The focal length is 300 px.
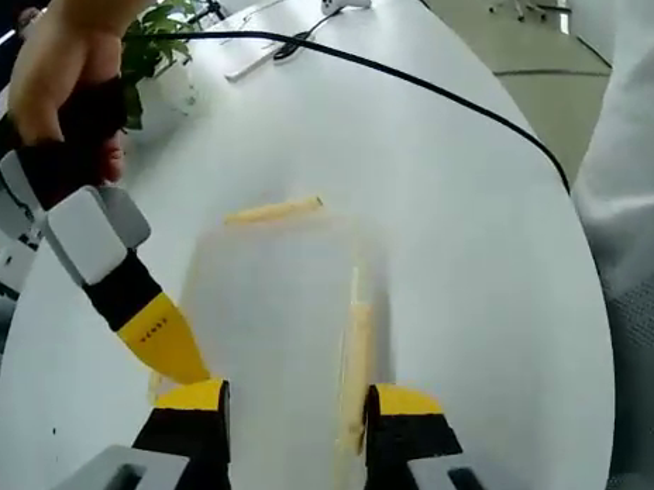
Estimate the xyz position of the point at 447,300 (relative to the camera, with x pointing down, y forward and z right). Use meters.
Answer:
(0.035, 0.179, 0.078)

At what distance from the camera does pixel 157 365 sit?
10.2cm

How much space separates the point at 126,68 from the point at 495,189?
564 millimetres

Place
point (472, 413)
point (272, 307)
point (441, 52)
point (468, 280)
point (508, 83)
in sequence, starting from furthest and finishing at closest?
point (508, 83) → point (441, 52) → point (272, 307) → point (468, 280) → point (472, 413)

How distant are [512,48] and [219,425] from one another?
248.7cm

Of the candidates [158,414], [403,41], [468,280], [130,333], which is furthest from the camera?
[403,41]

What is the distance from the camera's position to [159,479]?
4.3 centimetres

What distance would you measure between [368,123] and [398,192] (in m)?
0.106

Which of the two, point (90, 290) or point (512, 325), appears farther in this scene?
point (512, 325)

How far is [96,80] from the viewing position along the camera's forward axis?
3.91 inches

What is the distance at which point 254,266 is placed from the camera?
0.841 feet

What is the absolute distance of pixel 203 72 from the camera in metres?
0.746

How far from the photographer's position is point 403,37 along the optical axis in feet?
1.258

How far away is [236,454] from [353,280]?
158mm

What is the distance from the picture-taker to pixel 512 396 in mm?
132

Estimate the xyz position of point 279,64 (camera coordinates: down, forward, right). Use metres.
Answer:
(-0.354, 0.502, -0.086)

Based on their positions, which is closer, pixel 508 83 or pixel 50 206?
pixel 50 206

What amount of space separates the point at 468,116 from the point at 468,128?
20 mm

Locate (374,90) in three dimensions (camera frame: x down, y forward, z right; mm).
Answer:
(-187, 327, 60)

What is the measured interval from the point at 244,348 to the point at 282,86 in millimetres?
401

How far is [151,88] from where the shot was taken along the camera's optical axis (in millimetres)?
416

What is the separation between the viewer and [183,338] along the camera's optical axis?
0.361 feet

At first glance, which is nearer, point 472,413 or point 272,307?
point 472,413
